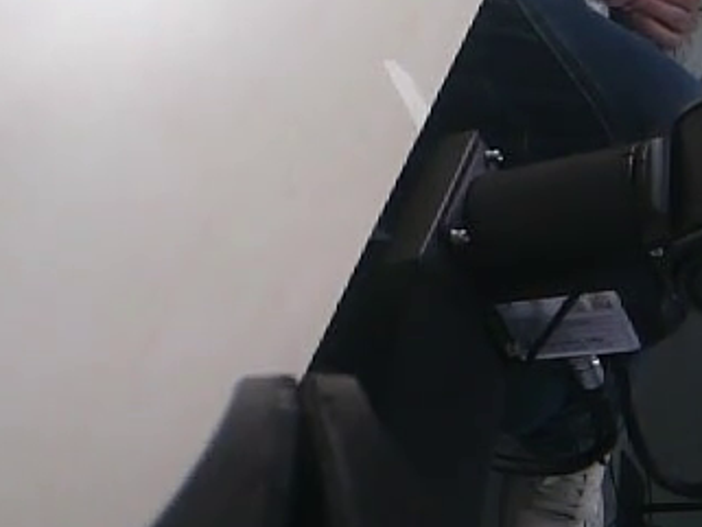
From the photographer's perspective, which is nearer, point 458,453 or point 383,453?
point 383,453

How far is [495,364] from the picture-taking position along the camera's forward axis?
1.774ft

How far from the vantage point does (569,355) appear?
53.2 cm

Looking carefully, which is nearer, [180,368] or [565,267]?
[180,368]

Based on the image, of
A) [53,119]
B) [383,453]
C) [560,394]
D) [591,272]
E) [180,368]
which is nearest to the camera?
[383,453]

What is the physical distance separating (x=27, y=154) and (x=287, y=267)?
0.451 ft

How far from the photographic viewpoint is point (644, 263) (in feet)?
1.529

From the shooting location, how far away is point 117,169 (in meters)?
0.362

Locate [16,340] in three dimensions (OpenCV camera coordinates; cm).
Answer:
(-9.8, 2.2, 31.5)

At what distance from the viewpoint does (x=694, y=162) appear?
451mm

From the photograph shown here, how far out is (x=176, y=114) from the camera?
393 mm

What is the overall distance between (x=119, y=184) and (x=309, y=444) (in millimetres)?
276

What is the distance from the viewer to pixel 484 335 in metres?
0.531

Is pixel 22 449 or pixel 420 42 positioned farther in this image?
pixel 420 42

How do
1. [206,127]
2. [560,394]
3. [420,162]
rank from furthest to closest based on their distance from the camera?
[560,394], [420,162], [206,127]

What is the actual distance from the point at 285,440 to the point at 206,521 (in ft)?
0.050

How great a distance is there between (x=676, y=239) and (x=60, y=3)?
0.843ft

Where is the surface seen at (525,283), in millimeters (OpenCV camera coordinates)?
(80, 9, 499)

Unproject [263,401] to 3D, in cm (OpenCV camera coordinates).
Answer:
(-0.9, 1.4, 10.9)

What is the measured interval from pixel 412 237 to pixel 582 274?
3.04 inches

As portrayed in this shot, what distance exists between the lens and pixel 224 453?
98 mm

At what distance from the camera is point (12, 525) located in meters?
0.305

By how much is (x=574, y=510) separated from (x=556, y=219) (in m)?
0.728
